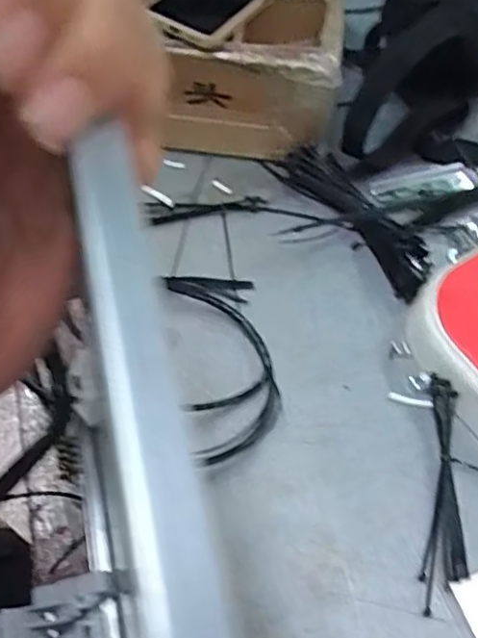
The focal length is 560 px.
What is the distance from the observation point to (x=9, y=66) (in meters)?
0.116

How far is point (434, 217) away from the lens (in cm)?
56.5

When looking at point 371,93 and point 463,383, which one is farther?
point 371,93

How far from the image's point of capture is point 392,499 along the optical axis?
16.14 inches

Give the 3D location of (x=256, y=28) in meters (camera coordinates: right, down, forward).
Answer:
(0.013, -0.268, 0.579)

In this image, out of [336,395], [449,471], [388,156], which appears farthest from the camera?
[388,156]

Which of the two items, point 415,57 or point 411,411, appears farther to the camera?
point 415,57

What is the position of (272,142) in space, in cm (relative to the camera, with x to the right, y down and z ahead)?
(3.1, -17.1, 59.9)

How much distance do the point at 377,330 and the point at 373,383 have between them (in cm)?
5.3

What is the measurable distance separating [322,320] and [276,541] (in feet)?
0.658

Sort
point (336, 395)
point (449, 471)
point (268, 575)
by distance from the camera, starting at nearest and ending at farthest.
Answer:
point (268, 575)
point (449, 471)
point (336, 395)

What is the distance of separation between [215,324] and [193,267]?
5.8 centimetres

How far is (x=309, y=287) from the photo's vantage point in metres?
0.521

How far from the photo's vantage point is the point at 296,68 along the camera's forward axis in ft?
1.766

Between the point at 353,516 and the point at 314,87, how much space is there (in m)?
0.379

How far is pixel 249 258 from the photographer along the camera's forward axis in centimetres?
53.2

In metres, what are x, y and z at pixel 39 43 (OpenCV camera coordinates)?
(-0.041, -0.054, 0.118)

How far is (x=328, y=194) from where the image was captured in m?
0.563

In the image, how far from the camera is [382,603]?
0.363m

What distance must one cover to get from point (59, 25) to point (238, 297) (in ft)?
1.260

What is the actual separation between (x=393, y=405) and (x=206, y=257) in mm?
205

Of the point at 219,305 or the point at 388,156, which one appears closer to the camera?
the point at 219,305

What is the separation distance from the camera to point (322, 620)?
35.3 cm
